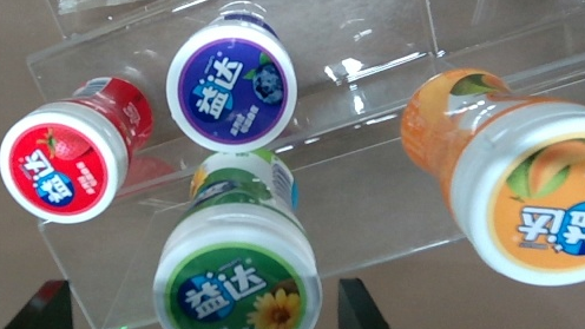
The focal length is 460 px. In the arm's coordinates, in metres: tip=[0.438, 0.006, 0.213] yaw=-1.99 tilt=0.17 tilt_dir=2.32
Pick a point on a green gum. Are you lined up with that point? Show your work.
Green gum: pixel (235, 287)
Spot straight below the gripper: (209, 284)
Error right in the picture ≈ 0.010 m
Error up in the picture ≈ 0.005 m
Picture right, in the arm's axes = (cos(yaw), sin(yaw)) = (cos(-1.99), sin(-1.99)) = (-0.407, -0.913)
Picture up, in the arm's axes = (-sin(yaw), cos(yaw)) = (0.913, -0.407)
Move = error right · picture right + error up · picture up = 0.010 · (-0.407, -0.913) + 0.005 · (0.913, -0.407) = (0.000, -0.011) m
New position = tip + move = (0.438, 0.006) + (0.000, -0.011) = (0.438, -0.005) m
Distance to move = √(0.000² + (-0.011)²) = 0.011 m
Lined up (within 0.02 m)? 0.011 < 0.02, so yes
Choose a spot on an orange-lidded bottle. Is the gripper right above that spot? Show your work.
Orange-lidded bottle: pixel (539, 198)
Spot straight below the gripper: (209, 284)
Error right in the picture ≈ 0.099 m
Error up in the picture ≈ 0.036 m
Picture right, in the arm's axes = (cos(yaw), sin(yaw)) = (cos(-1.99), sin(-1.99)) = (-0.407, -0.913)
Picture up, in the arm's axes = (-sin(yaw), cos(yaw)) = (0.913, -0.407)
Move = error right · picture right + error up · picture up = 0.099 · (-0.407, -0.913) + 0.036 · (0.913, -0.407) = (-0.007, -0.105) m
New position = tip + move = (0.438, 0.006) + (-0.007, -0.105) = (0.431, -0.099) m
Distance to move = √((-0.007)² + (-0.105)²) = 0.105 m
Lined up (within 0.02 m)? 0.105 ≥ 0.02, so no
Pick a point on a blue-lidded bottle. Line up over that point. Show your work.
Blue-lidded bottle: pixel (232, 94)
Spot straight below the gripper: (209, 284)
Error right in the picture ≈ 0.006 m
Error up in the picture ≈ 0.054 m
Picture right, in the arm's axes = (cos(yaw), sin(yaw)) = (cos(-1.99), sin(-1.99)) = (-0.407, -0.913)
Picture up, in the arm's axes = (-sin(yaw), cos(yaw)) = (0.913, -0.407)
Move = error right · picture right + error up · picture up = 0.006 · (-0.407, -0.913) + 0.054 · (0.913, -0.407) = (0.047, -0.027) m
New position = tip + move = (0.438, 0.006) + (0.047, -0.027) = (0.485, -0.021) m
Distance to move = √(0.047² + (-0.027)²) = 0.054 m
Lined up to begin with (within 0.02 m)? 0.054 ≥ 0.02, so no
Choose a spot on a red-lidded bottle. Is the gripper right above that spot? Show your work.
Red-lidded bottle: pixel (59, 165)
Spot straight below the gripper: (209, 284)
Error right in the picture ≈ -0.073 m
Error up in the picture ≈ 0.023 m
Picture right, in the arm's axes = (cos(yaw), sin(yaw)) = (cos(-1.99), sin(-1.99)) = (-0.407, -0.913)
Picture up, in the arm's axes = (-sin(yaw), cos(yaw)) = (0.913, -0.407)
Move = error right · picture right + error up · picture up = -0.073 · (-0.407, -0.913) + 0.023 · (0.913, -0.407) = (0.051, 0.057) m
New position = tip + move = (0.438, 0.006) + (0.051, 0.057) = (0.489, 0.063) m
Distance to move = √(0.051² + 0.057²) = 0.076 m
Lined up (within 0.02 m)? 0.076 ≥ 0.02, so no
